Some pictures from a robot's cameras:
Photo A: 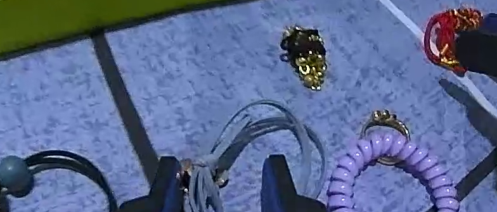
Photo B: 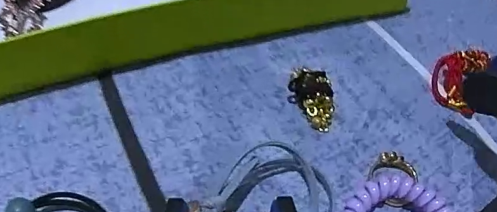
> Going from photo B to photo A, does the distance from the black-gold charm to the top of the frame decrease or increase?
decrease
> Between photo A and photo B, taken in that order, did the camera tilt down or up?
up
